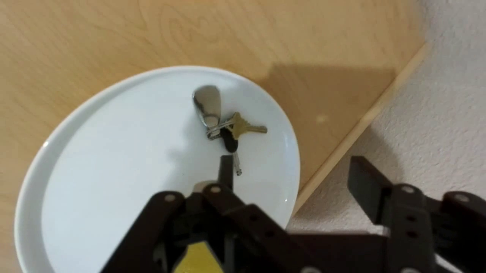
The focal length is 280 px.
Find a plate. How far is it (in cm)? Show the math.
Location: (129, 150)
Endpoints: (19, 197), (292, 130)
Size in pixels = sqrt((292 - 19)^2 + (197 - 130)^2) = 281 px
Physical size ≈ 23.8 cm
Distance from the camera = focal length * physical size / size in pixels = 280 * 23.8 / 281 = 23.7 cm
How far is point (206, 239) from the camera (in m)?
0.12
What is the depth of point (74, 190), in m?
0.22
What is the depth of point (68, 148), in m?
0.21
